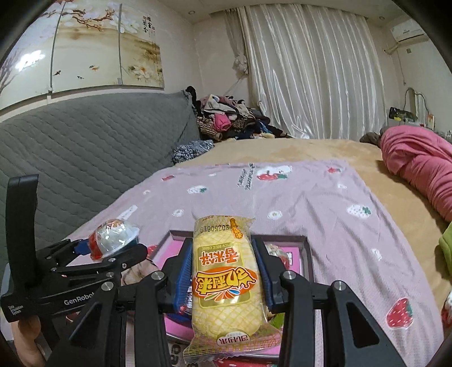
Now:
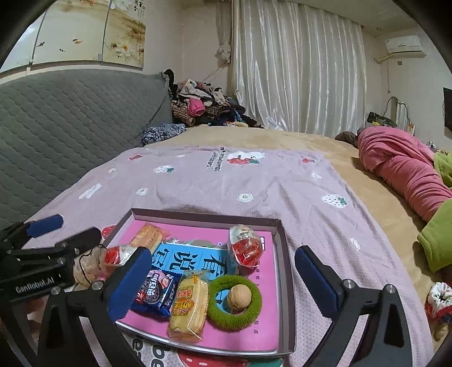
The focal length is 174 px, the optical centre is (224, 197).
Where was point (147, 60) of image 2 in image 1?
[167, 79]
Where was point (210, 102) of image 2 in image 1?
[235, 116]
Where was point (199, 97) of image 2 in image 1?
[223, 111]
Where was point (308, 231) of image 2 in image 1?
[332, 244]
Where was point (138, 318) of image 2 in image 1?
[178, 327]
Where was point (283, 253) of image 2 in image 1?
[308, 267]
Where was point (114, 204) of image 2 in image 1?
[152, 225]
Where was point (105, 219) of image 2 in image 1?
[145, 241]
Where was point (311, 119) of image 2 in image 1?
[334, 122]
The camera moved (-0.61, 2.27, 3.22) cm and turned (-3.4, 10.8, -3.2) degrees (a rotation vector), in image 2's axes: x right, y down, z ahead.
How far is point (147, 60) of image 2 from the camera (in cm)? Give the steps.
Same point in image 1: (167, 79)
Lens distortion: too large to triangulate
Depth by eye ≈ 123.3 cm
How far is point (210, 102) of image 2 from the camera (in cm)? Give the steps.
Same point in image 1: (235, 116)
Lens distortion: too large to triangulate
Depth by eye ≈ 161.6 cm
